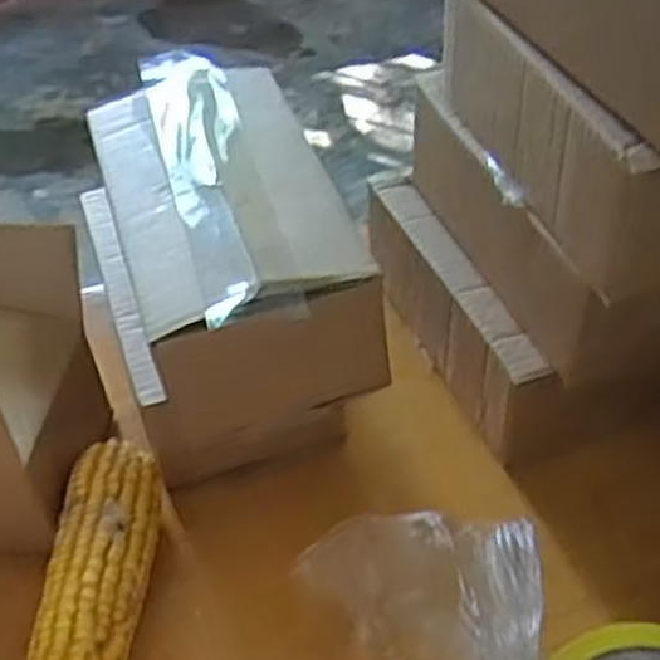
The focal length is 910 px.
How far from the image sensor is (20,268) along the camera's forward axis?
0.528m

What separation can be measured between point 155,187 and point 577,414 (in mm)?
252

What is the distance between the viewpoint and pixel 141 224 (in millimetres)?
467

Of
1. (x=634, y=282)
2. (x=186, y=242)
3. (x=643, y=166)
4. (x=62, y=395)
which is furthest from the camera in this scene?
(x=62, y=395)

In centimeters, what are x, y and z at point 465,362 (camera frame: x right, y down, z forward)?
(8.0, 2.0, 53.4)

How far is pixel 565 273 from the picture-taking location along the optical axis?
0.439 m

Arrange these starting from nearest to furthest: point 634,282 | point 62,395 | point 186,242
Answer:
point 634,282, point 186,242, point 62,395

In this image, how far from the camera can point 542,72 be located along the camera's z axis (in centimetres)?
42.3

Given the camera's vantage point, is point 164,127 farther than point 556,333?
Yes

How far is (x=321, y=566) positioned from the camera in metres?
0.420

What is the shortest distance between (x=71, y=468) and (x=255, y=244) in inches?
6.47

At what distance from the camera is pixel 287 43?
7.839 ft

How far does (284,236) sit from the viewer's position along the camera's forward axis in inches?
17.25

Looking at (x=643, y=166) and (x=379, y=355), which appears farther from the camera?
(x=379, y=355)

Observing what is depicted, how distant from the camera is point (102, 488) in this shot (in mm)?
469

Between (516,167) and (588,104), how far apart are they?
76mm

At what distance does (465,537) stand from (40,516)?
21.6 centimetres

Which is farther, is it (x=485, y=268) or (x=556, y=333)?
(x=485, y=268)

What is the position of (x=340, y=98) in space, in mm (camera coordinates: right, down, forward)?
(27, -518, 2161)

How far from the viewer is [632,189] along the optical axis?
0.369 m

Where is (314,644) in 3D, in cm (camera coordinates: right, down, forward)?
(-0.8, 15.8, 44.4)

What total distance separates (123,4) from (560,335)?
8.037 feet

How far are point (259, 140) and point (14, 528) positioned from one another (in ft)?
0.785
